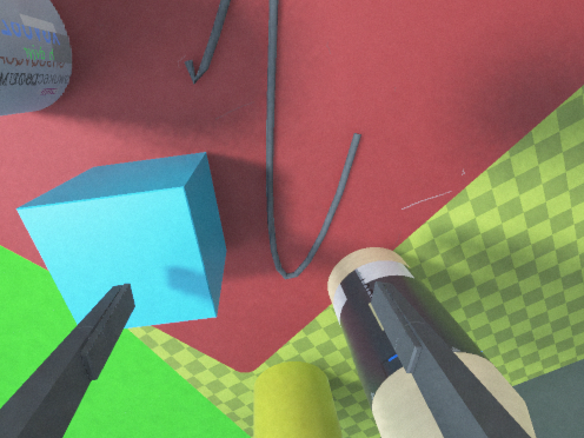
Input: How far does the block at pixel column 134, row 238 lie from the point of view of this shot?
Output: Approx. 0.102 metres
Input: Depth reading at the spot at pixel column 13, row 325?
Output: Approx. 1.248 metres
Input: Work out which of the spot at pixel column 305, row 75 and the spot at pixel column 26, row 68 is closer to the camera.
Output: The spot at pixel column 26, row 68
